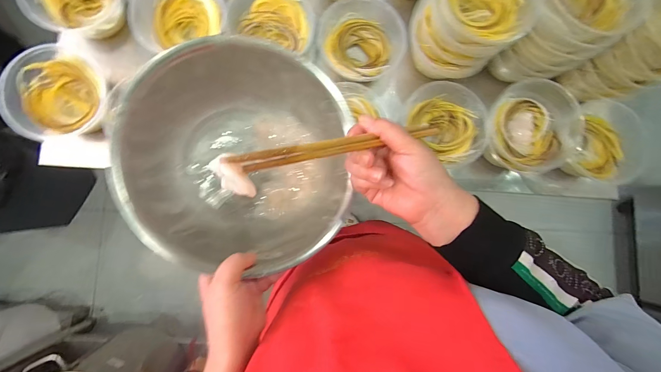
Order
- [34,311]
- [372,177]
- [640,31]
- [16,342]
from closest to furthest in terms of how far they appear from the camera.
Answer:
[372,177] < [640,31] < [16,342] < [34,311]

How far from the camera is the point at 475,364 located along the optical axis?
0.22 meters

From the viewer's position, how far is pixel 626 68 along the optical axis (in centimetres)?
56.3

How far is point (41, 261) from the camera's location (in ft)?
4.49

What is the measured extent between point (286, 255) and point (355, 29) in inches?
19.47

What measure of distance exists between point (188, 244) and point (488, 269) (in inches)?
13.07

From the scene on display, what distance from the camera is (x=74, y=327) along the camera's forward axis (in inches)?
48.20

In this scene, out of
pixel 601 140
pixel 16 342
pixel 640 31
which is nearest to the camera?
pixel 640 31

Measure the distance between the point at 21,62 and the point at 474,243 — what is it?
792 mm

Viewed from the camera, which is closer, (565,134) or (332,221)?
(332,221)

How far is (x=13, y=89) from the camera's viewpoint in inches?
20.88

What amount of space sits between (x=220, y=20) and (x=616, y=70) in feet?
2.53

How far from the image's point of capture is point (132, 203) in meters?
0.31

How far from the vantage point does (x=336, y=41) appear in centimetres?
61.7

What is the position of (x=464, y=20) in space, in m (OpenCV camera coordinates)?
(0.221, -0.271, 0.492)

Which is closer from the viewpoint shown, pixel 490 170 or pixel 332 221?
pixel 332 221

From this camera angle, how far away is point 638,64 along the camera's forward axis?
0.54 meters

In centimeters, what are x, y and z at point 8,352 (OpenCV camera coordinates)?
(-102.8, 53.2, 95.5)

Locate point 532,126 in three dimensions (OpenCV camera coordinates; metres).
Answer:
(0.407, -0.120, 0.603)

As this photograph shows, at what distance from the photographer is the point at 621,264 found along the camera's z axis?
157.5 centimetres

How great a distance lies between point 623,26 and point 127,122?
2.377ft

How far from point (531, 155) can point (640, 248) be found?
1.45m

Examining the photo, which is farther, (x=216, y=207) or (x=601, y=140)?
(x=601, y=140)
